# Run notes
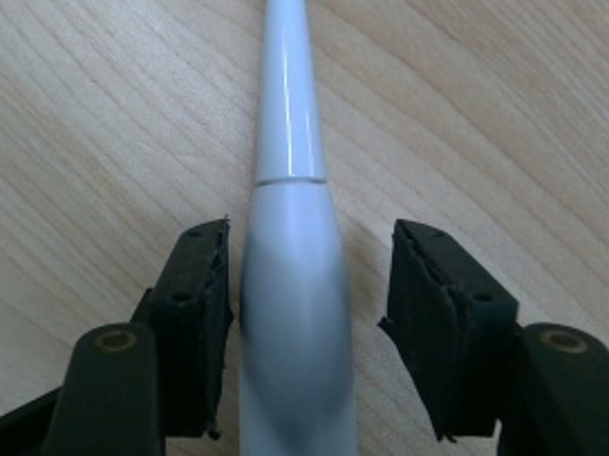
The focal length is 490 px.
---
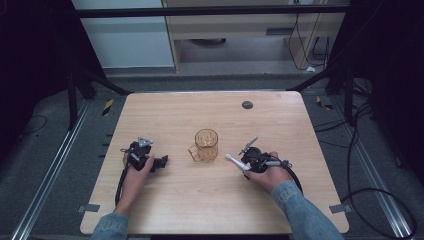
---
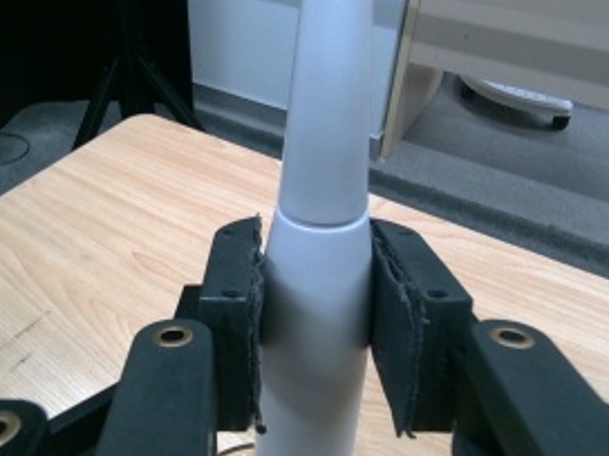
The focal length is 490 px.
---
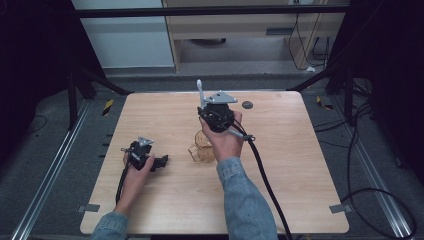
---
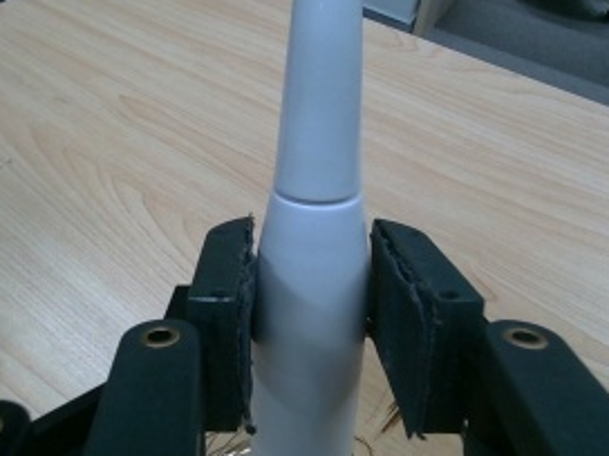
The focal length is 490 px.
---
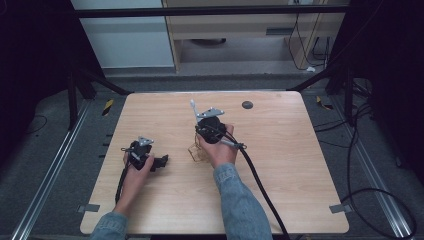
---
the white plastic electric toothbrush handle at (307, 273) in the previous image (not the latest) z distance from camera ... 8.7 cm.
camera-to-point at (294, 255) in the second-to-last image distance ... 8.6 cm.
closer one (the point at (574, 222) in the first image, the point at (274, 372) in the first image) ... The point at (274, 372) in the first image.
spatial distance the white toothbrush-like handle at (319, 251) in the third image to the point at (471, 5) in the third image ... 129.1 cm.
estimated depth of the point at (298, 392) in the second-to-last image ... 9.5 cm.
